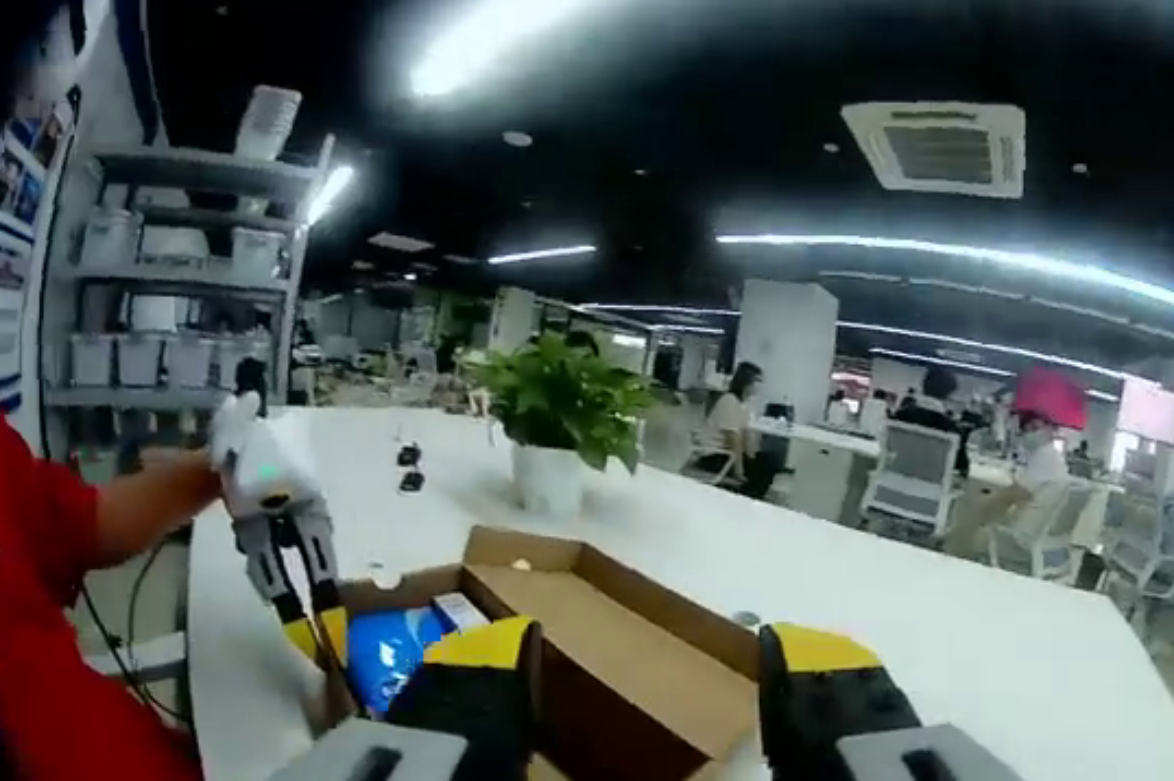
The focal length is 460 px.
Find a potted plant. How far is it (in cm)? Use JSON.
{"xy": [566, 404], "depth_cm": 80.0}
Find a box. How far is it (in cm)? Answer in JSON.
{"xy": [649, 677], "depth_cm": 30.1}
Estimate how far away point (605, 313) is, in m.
5.235
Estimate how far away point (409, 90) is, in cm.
213.2
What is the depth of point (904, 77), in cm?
139.9
